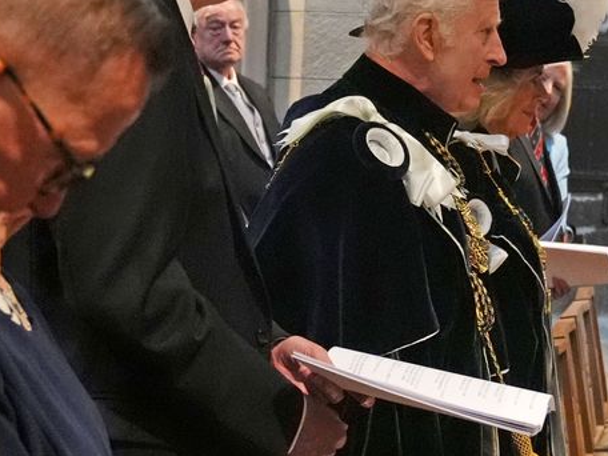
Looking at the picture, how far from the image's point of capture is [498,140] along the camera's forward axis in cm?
368

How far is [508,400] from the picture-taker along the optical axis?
2.71 m

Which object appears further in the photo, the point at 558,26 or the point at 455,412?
the point at 558,26

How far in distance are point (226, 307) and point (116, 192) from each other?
0.28m

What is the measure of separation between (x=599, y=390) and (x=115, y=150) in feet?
13.8

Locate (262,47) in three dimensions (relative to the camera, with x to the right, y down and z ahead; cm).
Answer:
(-12, -53, 565)

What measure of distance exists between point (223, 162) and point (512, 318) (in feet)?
3.35

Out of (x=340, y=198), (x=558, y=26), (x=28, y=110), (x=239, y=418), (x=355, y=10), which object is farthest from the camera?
(x=355, y=10)

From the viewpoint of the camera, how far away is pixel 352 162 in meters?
3.15

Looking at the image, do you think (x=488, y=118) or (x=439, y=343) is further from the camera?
(x=488, y=118)

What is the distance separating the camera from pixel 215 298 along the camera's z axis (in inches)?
104

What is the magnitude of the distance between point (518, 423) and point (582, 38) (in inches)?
72.6

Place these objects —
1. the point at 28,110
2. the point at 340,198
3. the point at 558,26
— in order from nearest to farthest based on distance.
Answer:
the point at 28,110 < the point at 340,198 < the point at 558,26

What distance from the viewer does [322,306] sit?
3.13 m

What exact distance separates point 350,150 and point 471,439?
0.53 meters

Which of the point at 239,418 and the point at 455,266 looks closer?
the point at 239,418

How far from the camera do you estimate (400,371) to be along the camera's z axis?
2.74 metres

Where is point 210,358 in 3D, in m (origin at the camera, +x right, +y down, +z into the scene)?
(-0.12, 0.17, 2.55)

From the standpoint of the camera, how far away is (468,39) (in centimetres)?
336

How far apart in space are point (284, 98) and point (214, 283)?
3108 mm

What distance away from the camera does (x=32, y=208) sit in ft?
5.18

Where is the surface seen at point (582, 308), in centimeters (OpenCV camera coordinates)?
(89, 26, 613)

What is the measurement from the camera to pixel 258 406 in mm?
2619
